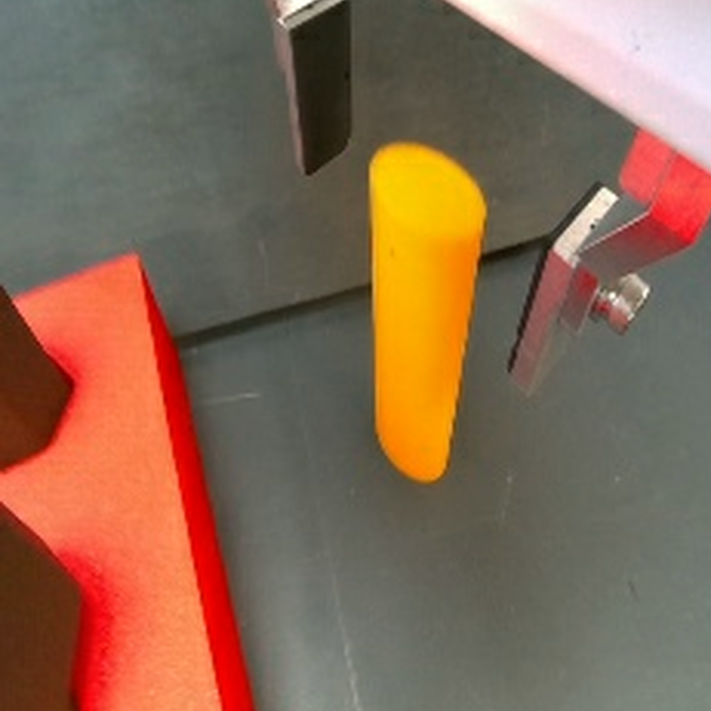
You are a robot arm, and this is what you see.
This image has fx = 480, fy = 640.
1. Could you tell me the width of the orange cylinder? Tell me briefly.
It's about 3.0 cm across.
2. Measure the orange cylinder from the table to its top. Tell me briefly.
It's 10.0 cm tall.
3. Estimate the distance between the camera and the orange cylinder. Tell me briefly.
That's 12.2 cm.
